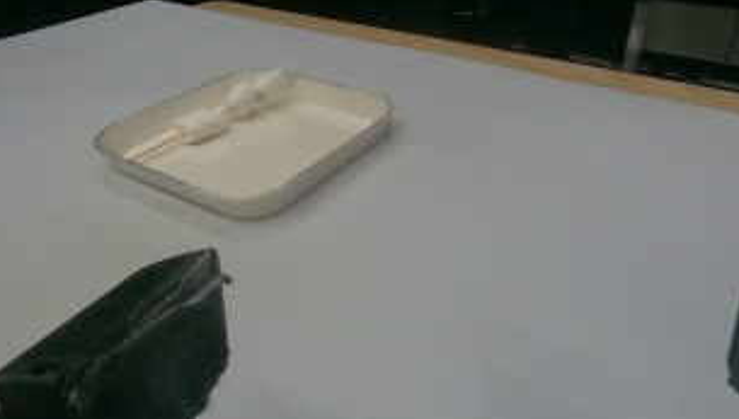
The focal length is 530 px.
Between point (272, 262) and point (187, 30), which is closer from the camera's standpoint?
point (272, 262)

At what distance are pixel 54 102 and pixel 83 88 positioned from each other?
31mm

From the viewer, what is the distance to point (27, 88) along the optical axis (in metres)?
0.476

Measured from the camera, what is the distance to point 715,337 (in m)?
0.200

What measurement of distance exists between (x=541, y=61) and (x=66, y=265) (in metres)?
0.443

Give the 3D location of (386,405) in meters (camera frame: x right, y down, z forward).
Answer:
(0.007, 0.072, 0.189)

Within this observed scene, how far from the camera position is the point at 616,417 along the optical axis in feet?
0.577

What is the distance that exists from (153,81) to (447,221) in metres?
0.320

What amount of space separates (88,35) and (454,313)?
0.553 m

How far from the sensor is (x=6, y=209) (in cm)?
32.0

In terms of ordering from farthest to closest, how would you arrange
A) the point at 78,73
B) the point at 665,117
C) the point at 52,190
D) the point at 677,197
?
the point at 78,73, the point at 665,117, the point at 52,190, the point at 677,197

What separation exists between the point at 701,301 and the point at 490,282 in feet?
0.307

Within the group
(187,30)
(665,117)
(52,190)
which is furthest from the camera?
(187,30)

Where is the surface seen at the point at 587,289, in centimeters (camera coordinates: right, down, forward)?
(10.0, 3.6, 23.0)

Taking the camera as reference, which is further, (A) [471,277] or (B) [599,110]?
(B) [599,110]

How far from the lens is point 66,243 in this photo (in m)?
0.289

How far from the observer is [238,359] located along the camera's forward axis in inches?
8.41

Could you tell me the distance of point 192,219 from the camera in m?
0.299

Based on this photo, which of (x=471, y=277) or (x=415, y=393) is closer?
(x=415, y=393)

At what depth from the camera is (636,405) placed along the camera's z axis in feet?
0.586

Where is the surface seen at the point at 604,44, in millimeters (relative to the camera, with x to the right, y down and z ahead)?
(749, -524, 1635)

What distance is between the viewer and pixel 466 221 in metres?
0.279

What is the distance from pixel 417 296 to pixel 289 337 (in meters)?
0.059
